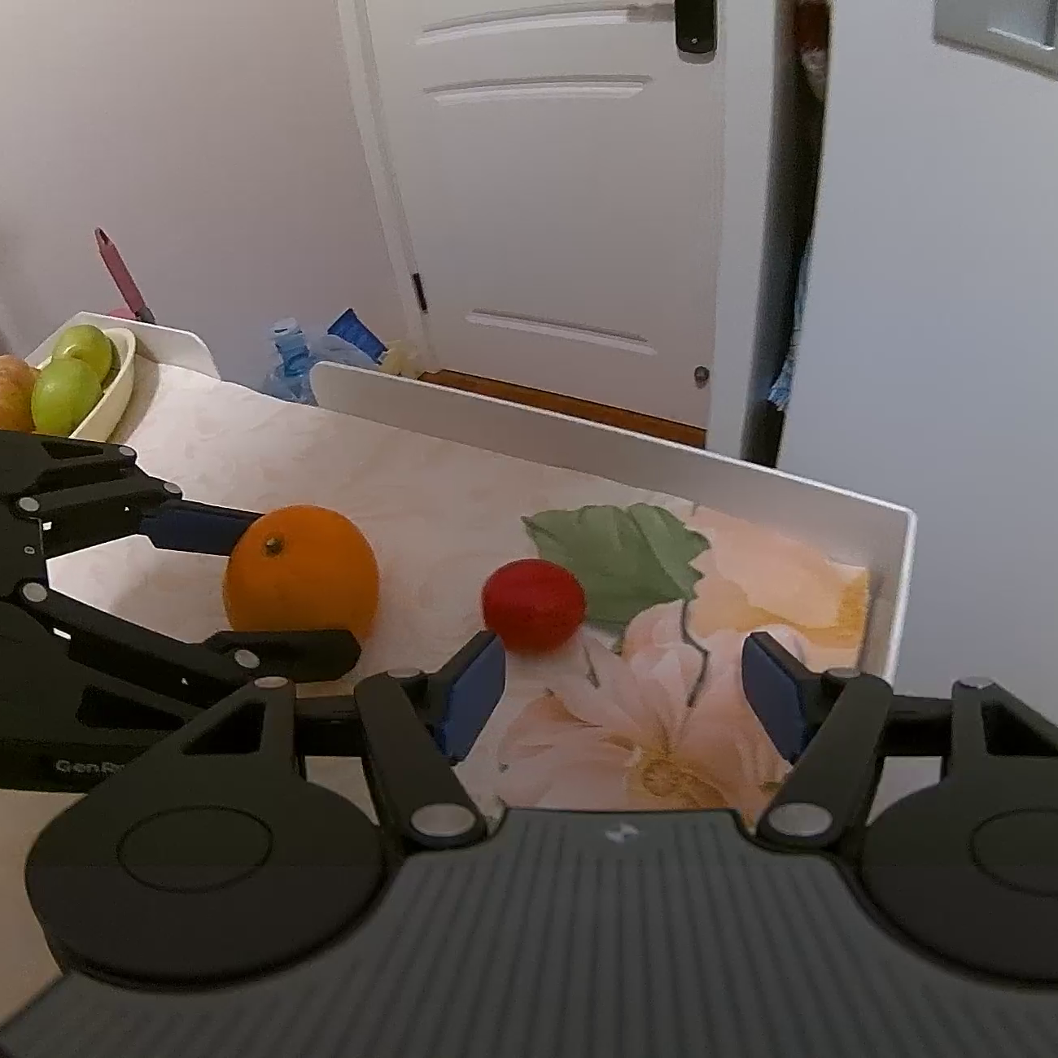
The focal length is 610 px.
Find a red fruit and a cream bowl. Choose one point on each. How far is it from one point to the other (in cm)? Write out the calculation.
Red fruit: at (535, 605), depth ≈ 18.7 cm
Cream bowl: at (120, 383), depth ≈ 29.1 cm
Gap in the image plane ≈ 31.7 cm
Depth gap = 29.1 − 18.7 = 10.4 cm
Distance = √(gap in the image plane² + depth gap²) = √(31.7² + 10.4²) = 33.4 cm
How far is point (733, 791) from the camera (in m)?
0.164
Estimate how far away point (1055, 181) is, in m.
0.149
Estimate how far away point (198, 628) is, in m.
0.205
